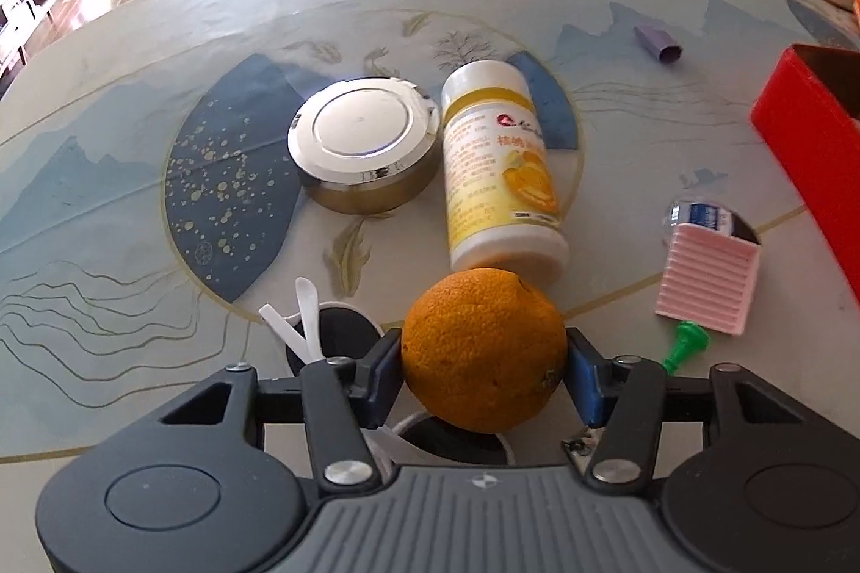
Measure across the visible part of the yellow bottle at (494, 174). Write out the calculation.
Actual size ≈ 4.2 cm
Edge pixels: (444, 179), (549, 170)
Size in pixels = sqrt((549 - 444)^2 + (179 - 170)^2) = 105 px
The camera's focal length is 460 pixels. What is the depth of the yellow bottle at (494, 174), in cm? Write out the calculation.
Distance = focal length * actual size / size in pixels = 460 * 4.2 / 105 = 18.4 cm
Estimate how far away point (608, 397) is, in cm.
9.6
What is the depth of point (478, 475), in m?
0.06
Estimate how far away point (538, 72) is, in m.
0.27
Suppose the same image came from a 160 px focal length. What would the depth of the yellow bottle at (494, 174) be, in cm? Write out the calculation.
Distance = focal length * actual size / size in pixels = 160 * 4.2 / 105 = 6.4 cm
